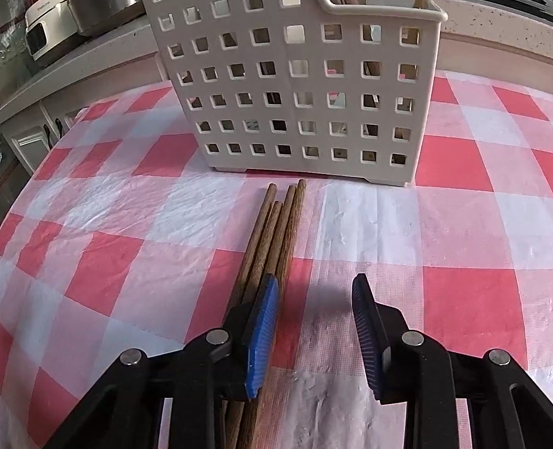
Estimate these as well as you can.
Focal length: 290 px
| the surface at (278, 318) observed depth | 13 cm. |
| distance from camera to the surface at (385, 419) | 9 cm. |
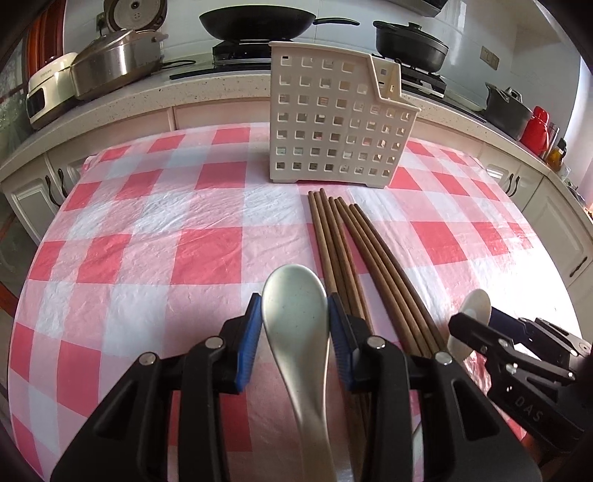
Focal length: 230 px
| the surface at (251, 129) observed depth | 34 cm. |
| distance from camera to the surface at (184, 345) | 13 cm. |
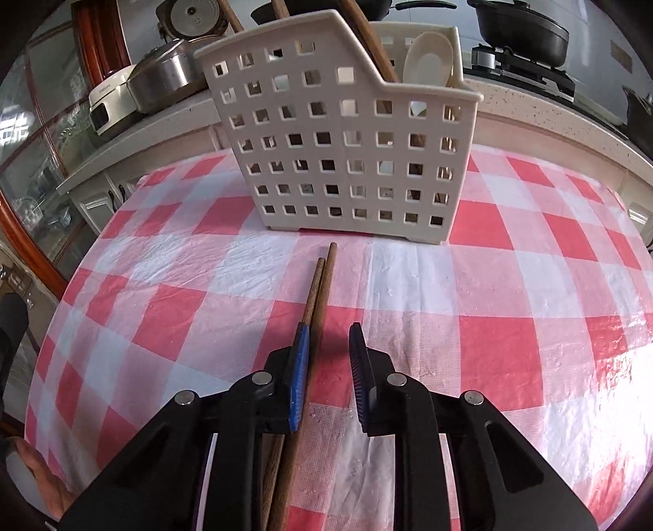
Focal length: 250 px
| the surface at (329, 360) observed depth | 13 cm. |
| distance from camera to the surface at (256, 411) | 6 cm. |
